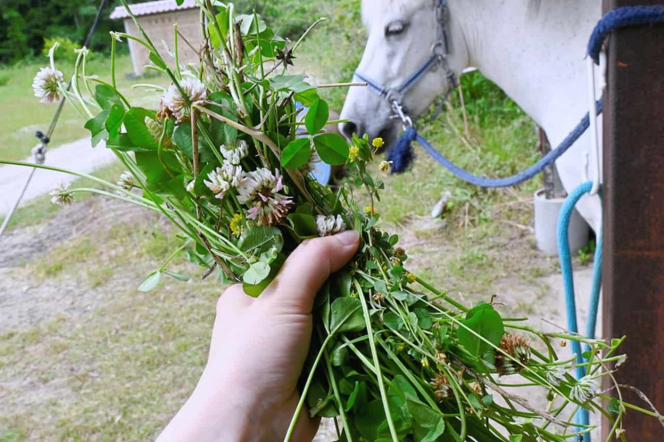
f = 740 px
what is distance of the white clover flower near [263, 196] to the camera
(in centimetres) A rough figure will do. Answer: roughly 32 cm
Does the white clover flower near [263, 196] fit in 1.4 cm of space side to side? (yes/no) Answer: no
